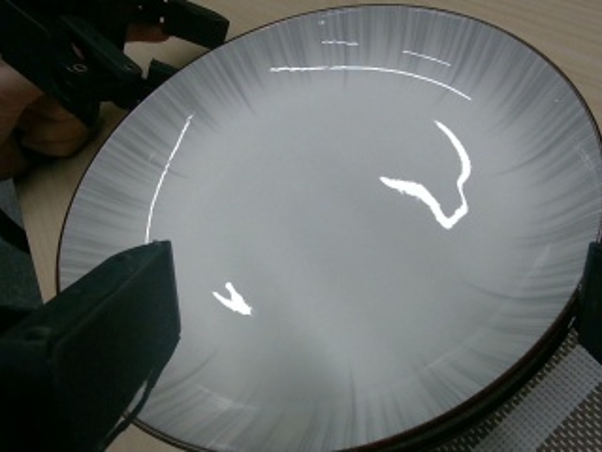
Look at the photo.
Question: What's the range from the camera to the point at <149, 104>?
A: 197 mm B: 290 mm
Answer: A

Question: The point at <461, 307> is how far from the camera?
A: 573 mm B: 139 mm C: 1164 mm D: 282 mm
Answer: B

Question: Please tell me the depth of the point at <437, 106> as seen from the camera.
A: 127 mm B: 90 mm C: 181 mm
Answer: C

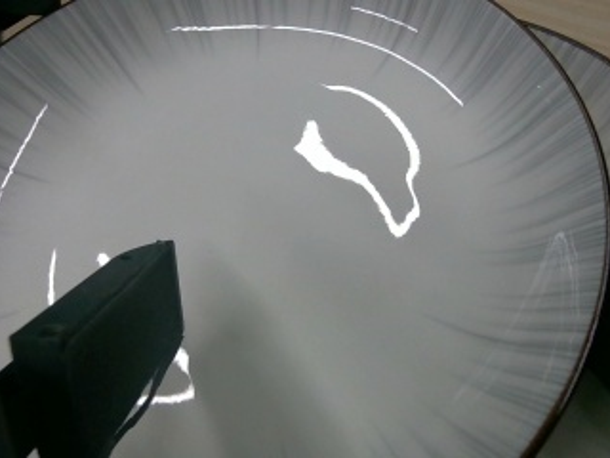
Question: What's the range from the camera to the point at <225, 390>?
A: 192 mm B: 106 mm
Answer: B

Question: The point at <2, 212> is how far from the camera?
A: 100 mm B: 61 mm C: 165 mm
Answer: C

Question: Please tell me the depth of the point at <214, 270> as seen from the camera.
A: 289 mm B: 60 mm C: 634 mm D: 132 mm
Answer: D

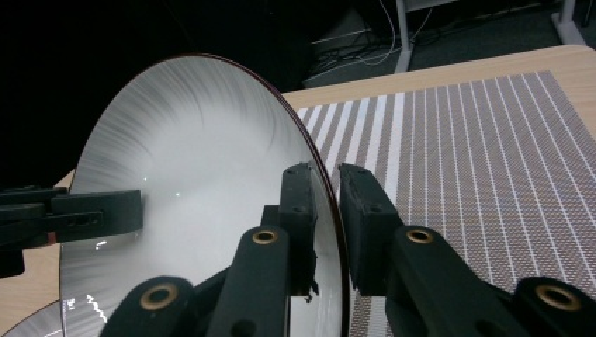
Question: What's the range from the camera to the point at <352, 77>?
A: 8471 mm B: 18041 mm C: 1867 mm D: 3977 mm
Answer: C

Question: The point at <443, 208> is how far from the camera?
A: 159 mm B: 246 mm
Answer: B

Question: Please tell me the depth of the point at <132, 13> as seen from the camera.
A: 1328 mm B: 2875 mm
Answer: A

